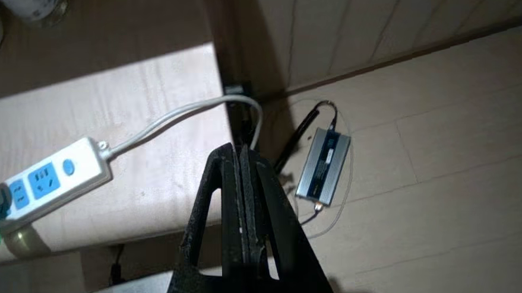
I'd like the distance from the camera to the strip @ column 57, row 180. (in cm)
roughly 45.1 cm
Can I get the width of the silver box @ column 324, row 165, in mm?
roughly 97 mm
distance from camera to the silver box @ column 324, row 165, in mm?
roughly 1095 mm
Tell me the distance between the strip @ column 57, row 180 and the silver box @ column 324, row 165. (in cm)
roughly 81.9 cm
